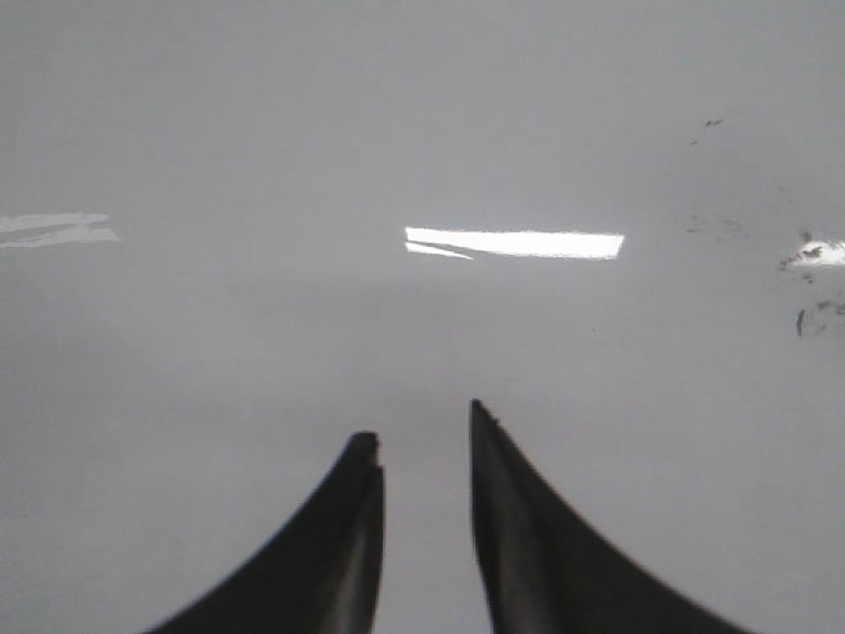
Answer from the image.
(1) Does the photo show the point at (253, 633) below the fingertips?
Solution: yes
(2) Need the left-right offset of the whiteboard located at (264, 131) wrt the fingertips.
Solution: left: 3.6 inches
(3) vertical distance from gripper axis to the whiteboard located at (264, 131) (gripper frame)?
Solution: up: 1.2 inches
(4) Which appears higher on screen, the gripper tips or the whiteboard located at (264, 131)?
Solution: the whiteboard located at (264, 131)
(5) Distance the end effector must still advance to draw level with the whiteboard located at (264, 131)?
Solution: 11.1 inches
